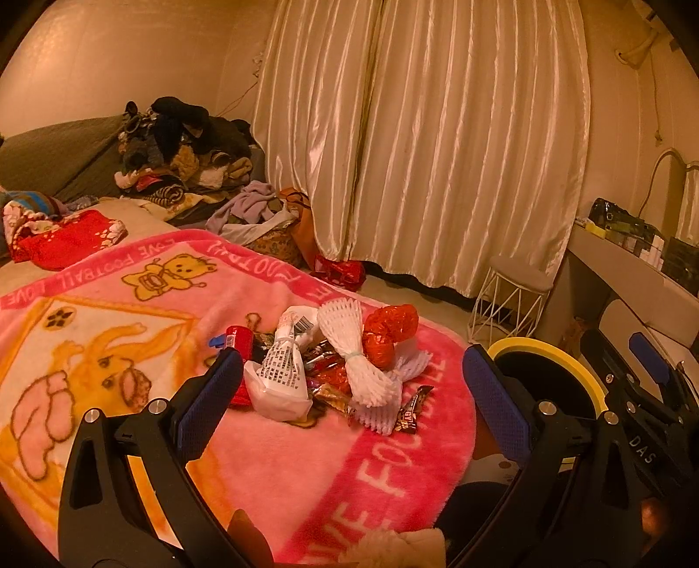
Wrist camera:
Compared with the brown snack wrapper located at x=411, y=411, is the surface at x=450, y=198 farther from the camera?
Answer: yes
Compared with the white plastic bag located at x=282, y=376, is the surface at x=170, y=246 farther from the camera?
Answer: yes
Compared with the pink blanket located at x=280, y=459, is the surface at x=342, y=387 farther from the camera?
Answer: yes
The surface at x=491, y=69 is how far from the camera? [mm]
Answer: Estimated at 972 millimeters.
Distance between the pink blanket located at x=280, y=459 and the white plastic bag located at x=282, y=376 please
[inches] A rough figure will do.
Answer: Straight line: 3 inches.
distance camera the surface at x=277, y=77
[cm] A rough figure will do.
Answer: The camera is 148 centimeters from the surface at x=277, y=77.
